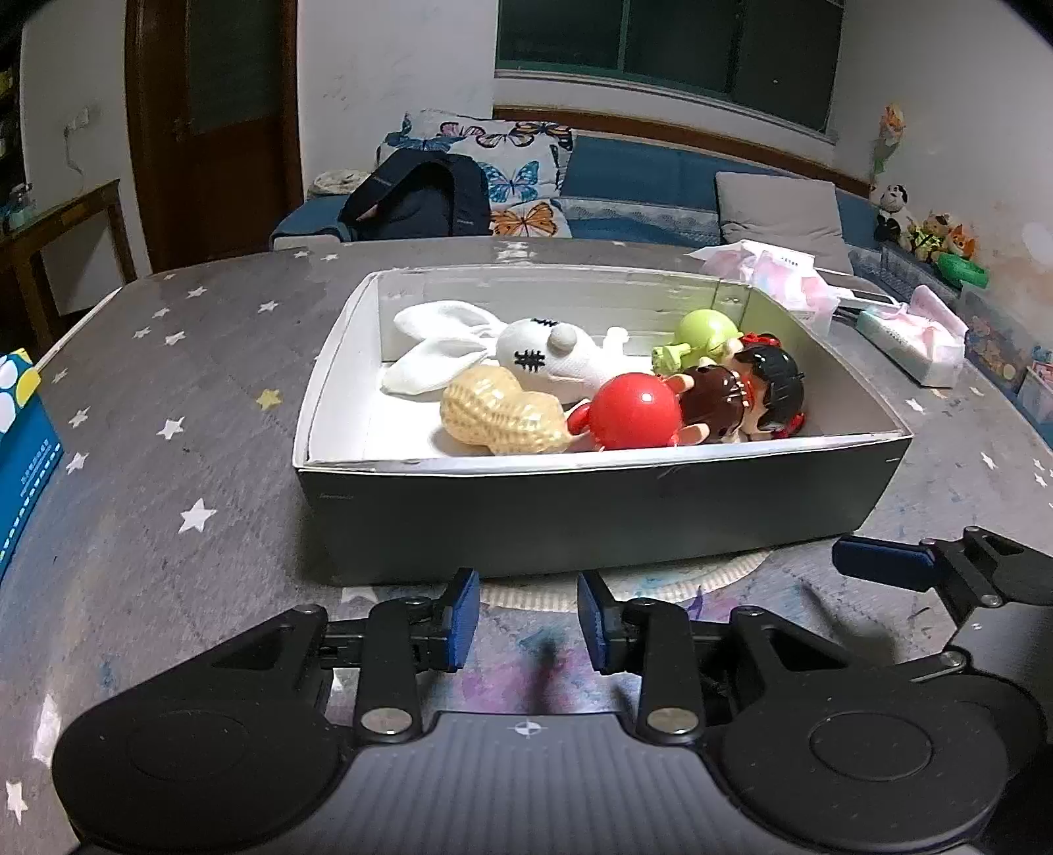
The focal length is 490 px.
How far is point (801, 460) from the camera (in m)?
0.184
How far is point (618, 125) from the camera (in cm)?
184.9
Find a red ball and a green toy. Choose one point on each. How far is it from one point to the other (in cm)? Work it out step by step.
Red ball: pixel (636, 412), depth: about 24.1 cm
Green toy: pixel (705, 329), depth: about 31.1 cm
Difference in the image plane: about 9.3 cm
Depth difference = 31.1 - 24.1 = 7.0 cm
Distance = sqrt(difference in the image plane^2 + depth difference^2) = sqrt(9.3^2 + 7.0^2) = 11.6 cm
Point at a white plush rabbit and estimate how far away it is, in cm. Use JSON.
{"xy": [547, 359], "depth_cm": 27.4}
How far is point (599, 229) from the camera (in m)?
1.659
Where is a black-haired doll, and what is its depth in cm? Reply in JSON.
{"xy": [757, 392], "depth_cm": 25.7}
